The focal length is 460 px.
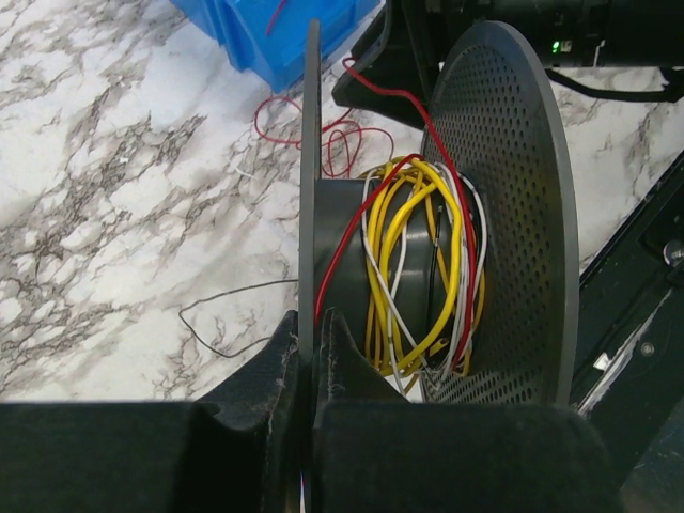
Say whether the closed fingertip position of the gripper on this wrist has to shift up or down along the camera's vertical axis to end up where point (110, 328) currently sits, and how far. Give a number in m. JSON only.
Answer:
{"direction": "down", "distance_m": 0.044}

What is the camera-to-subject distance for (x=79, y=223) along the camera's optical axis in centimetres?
43.5

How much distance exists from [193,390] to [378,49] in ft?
1.017

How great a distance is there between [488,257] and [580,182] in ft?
1.209

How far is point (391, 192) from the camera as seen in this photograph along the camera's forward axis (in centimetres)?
17.1

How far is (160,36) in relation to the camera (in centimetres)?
49.2

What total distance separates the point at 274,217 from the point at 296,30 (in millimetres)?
211

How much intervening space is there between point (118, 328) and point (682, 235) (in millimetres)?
536

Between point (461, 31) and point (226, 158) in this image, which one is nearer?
point (461, 31)

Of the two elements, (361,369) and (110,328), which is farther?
(110,328)

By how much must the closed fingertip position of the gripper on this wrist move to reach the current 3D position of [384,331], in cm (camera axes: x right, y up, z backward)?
(2.3, -0.6, -1.6)

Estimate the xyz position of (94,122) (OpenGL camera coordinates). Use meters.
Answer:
(-0.250, 0.135, -0.463)

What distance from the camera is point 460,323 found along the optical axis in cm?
15.3

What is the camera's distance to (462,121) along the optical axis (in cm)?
18.2

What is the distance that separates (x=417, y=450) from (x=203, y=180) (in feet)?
1.476

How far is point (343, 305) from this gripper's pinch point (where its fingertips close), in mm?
19

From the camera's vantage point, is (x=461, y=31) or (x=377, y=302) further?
(x=461, y=31)

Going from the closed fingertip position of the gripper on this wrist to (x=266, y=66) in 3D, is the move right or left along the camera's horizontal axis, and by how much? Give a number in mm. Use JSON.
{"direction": "left", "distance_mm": 60}

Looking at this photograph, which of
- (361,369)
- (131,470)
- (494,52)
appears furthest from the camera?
(494,52)

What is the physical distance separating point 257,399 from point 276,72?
0.395 metres

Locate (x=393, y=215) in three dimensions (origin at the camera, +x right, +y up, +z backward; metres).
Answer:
(0.019, 0.015, -0.170)

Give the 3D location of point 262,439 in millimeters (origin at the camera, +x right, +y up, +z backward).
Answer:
(-8, -18, -44)

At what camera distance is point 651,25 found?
7.79 inches

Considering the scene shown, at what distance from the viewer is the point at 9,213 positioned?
1.428ft

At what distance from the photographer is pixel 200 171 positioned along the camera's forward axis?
1.484ft

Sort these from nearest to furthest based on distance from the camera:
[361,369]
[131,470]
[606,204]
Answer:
[131,470], [361,369], [606,204]

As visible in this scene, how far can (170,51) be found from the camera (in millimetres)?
487
